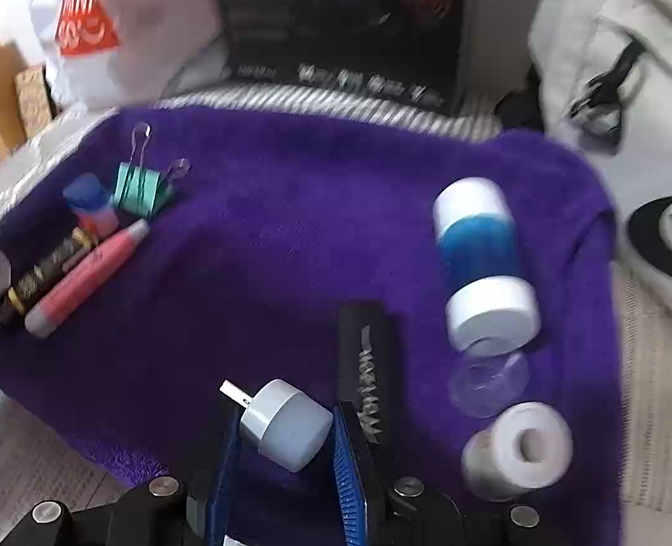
The nearer to the camera, of the surface at (442,130) and the surface at (9,347), is the surface at (9,347).
From the black stick at (364,365) to the surface at (481,418) it is 52 mm.
Comparing how far the black stick at (364,365) and the surface at (451,147) are from the camera, the farther is the surface at (451,147).
From the camera's viewpoint, the farther of the surface at (188,423) and the surface at (422,5) is the surface at (422,5).
